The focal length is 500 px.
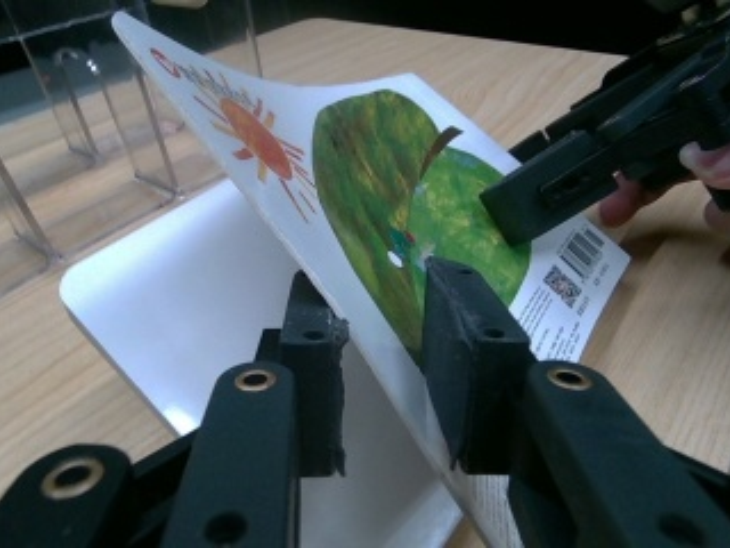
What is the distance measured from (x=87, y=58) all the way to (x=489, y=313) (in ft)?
0.922

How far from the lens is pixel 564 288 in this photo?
0.637 feet

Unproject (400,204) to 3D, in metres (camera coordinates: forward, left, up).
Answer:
(0.168, -0.012, 0.023)

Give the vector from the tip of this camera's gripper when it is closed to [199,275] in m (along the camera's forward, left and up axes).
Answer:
(0.049, 0.058, 0.007)

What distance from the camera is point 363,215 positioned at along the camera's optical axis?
14.5cm

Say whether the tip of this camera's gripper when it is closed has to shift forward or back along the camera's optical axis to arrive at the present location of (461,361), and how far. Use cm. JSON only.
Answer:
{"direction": "back", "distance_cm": 3.5}

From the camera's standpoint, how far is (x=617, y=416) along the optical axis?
63 mm

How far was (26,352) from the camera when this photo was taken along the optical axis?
21.0 cm

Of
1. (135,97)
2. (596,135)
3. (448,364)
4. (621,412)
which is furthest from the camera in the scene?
(135,97)

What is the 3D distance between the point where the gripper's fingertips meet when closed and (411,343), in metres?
0.012

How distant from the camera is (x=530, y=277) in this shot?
0.186m

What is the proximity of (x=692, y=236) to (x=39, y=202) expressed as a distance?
0.382 metres

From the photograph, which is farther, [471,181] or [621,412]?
[471,181]

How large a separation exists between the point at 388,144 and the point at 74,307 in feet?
0.386

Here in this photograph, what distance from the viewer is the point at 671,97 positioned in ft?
0.516

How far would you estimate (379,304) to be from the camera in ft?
0.358

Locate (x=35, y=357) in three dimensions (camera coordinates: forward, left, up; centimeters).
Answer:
(20.7, 14.5, -3.7)

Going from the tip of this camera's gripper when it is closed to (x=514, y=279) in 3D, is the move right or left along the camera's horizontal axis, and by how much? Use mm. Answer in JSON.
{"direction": "right", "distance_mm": 51}

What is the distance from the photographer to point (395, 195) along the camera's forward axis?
0.169 metres

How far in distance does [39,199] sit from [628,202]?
34.8 centimetres

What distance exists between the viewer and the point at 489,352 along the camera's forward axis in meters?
0.074

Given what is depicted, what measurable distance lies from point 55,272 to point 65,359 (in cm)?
7.0

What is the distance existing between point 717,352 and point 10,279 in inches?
12.82

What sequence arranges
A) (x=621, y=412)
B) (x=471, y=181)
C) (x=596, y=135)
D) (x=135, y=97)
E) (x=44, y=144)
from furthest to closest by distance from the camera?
(x=44, y=144) → (x=135, y=97) → (x=471, y=181) → (x=596, y=135) → (x=621, y=412)

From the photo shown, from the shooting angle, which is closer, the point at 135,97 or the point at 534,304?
the point at 534,304

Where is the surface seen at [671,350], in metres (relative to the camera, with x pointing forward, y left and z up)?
(0.197, -0.118, -0.029)

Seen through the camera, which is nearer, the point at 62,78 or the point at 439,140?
the point at 439,140
